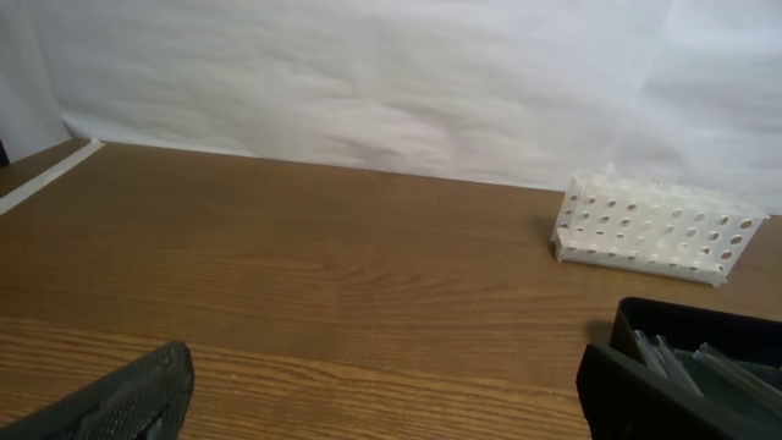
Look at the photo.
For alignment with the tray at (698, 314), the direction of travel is right.
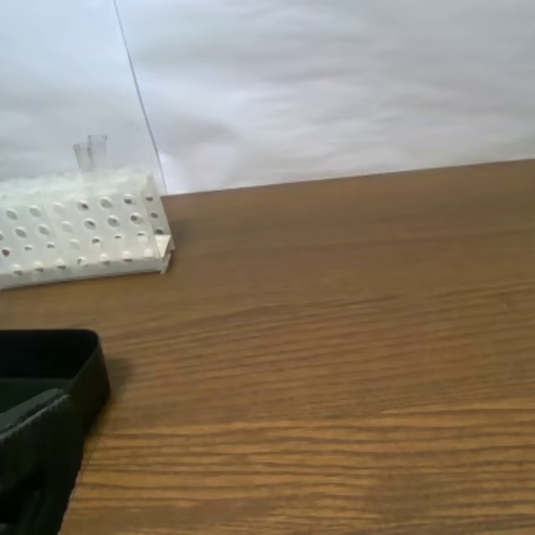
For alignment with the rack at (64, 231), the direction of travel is left.
